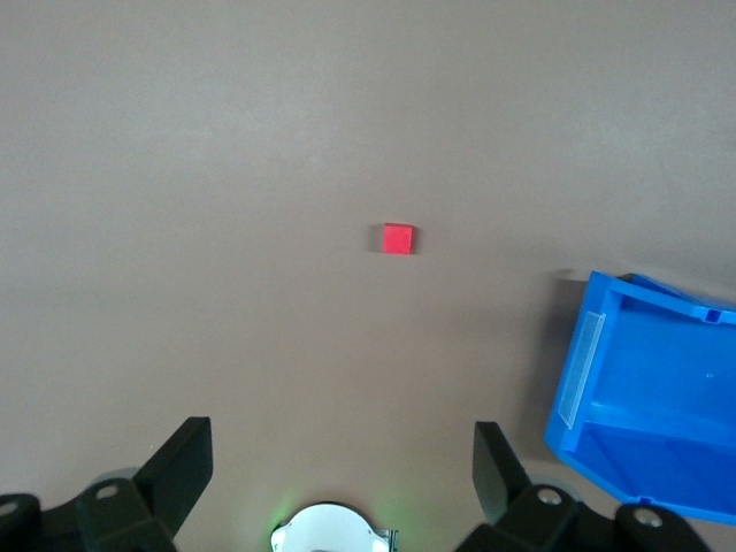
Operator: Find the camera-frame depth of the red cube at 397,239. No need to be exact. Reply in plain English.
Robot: About 56 centimeters from the camera.
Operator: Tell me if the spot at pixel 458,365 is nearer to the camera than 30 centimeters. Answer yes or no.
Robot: no
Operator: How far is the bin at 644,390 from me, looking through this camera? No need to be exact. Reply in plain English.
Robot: Somewhere near 62 centimeters.
